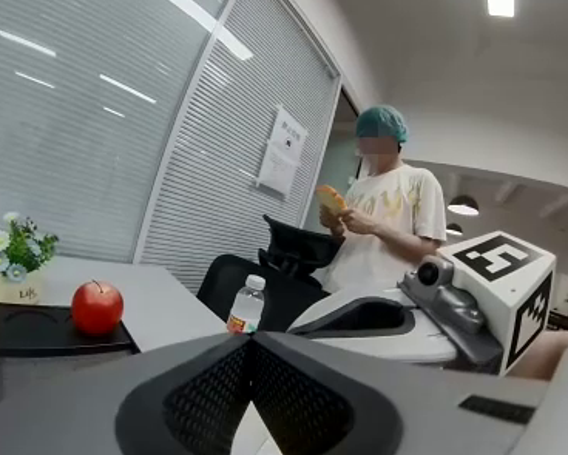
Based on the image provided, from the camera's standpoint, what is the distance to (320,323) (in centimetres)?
15.0

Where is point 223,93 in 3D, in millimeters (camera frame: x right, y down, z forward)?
(-278, -644, 984)

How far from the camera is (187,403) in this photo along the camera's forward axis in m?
0.060

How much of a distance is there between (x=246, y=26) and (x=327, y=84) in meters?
0.911

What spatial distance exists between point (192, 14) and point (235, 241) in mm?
1155

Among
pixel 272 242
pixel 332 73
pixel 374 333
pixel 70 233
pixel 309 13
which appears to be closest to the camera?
pixel 374 333

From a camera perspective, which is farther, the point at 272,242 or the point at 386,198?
the point at 272,242

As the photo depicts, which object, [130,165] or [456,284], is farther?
[130,165]

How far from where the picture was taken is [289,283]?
87.9cm

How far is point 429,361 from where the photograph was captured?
118mm

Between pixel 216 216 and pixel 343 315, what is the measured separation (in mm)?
1050

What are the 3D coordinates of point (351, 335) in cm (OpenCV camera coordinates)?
(4.3, 6.7, 14.0)

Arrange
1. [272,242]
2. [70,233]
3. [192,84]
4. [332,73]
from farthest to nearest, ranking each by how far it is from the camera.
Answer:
[332,73]
[272,242]
[192,84]
[70,233]

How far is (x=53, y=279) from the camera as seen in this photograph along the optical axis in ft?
1.438

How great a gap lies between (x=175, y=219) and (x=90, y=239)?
0.362 meters

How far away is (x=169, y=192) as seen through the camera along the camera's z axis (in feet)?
2.937

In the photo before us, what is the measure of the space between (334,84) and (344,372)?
2126 mm

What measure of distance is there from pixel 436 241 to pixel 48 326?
3.707 feet

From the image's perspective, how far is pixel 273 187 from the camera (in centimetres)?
142.2

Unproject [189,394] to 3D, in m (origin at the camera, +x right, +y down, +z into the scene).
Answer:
(-0.028, 0.054, 0.062)

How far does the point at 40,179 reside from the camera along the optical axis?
1.655 feet

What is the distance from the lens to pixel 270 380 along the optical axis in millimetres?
90

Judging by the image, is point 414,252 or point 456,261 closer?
point 456,261
